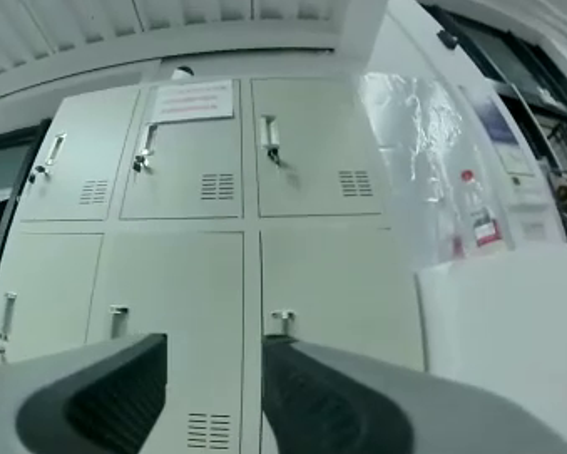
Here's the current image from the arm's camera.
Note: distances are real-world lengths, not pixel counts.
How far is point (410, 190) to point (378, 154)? I'd say 14.1 centimeters.
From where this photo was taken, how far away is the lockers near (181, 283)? The depth is 41.9 centimeters.
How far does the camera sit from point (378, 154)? Approximately 58.2 centimeters.
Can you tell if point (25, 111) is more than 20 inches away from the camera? Yes.
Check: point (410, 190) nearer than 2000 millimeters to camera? Yes.
